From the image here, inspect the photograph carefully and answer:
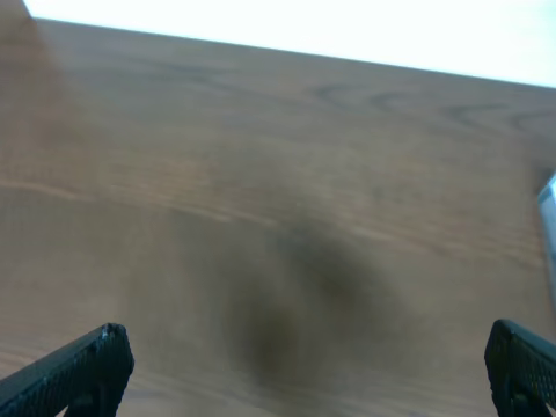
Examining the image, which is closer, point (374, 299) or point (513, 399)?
point (513, 399)

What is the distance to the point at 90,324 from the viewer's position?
1.175ft

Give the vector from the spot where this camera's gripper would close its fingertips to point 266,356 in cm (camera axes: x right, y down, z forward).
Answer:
(-1.4, 10.0, 24.6)

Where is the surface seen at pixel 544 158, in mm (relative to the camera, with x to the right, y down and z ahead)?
(364, -69, 488)

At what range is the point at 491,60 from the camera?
0.573m

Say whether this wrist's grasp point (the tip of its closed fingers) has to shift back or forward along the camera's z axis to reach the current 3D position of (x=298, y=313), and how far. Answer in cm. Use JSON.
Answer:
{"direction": "forward", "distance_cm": 26.9}

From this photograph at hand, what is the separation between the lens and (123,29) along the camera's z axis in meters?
0.653

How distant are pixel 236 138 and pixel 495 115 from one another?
380 mm

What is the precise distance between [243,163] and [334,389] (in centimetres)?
27.8

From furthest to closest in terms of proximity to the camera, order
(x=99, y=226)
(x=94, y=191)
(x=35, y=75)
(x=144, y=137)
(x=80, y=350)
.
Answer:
(x=35, y=75)
(x=144, y=137)
(x=94, y=191)
(x=99, y=226)
(x=80, y=350)

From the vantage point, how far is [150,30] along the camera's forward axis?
0.648m

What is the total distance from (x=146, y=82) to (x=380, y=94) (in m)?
0.350

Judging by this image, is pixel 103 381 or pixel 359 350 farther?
pixel 359 350

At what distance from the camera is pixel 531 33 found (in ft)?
1.737

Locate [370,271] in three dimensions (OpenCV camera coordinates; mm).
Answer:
(97, 66, 390)

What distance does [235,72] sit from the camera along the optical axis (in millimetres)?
587

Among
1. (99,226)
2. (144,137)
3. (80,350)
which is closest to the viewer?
(80,350)

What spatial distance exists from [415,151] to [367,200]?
11.3 cm

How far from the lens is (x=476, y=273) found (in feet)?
1.274

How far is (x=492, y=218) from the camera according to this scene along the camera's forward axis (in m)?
0.430

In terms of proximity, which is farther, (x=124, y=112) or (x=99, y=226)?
(x=124, y=112)

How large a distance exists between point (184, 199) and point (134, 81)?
0.242 metres

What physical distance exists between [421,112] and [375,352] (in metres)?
0.357

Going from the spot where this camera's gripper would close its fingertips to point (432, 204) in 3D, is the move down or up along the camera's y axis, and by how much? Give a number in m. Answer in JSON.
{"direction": "up", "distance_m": 0.039}

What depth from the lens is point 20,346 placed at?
0.347 meters

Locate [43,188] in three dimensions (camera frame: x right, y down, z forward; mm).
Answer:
(-273, -24, 451)

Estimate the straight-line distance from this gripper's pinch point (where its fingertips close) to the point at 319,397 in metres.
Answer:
0.261
